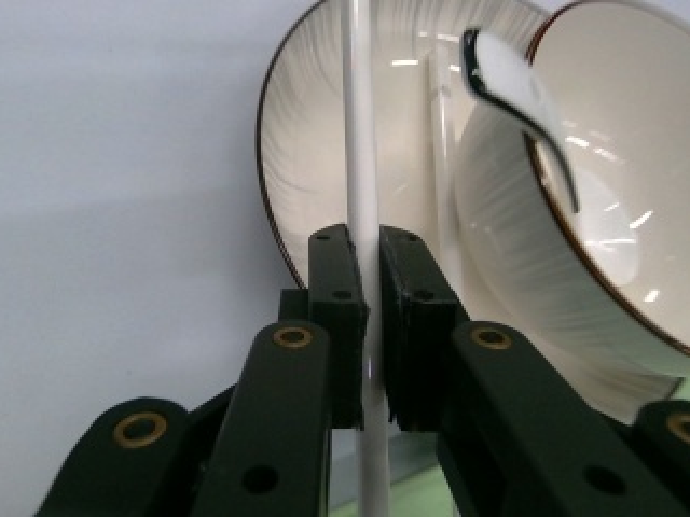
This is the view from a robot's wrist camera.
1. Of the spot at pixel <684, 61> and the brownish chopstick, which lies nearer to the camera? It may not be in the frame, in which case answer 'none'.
none
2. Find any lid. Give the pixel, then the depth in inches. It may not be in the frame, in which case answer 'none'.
none
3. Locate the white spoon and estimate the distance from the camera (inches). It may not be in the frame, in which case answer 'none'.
<518, 98>, 4 inches
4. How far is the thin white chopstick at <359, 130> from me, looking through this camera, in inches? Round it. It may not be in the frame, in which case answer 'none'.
4 inches
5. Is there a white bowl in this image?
yes
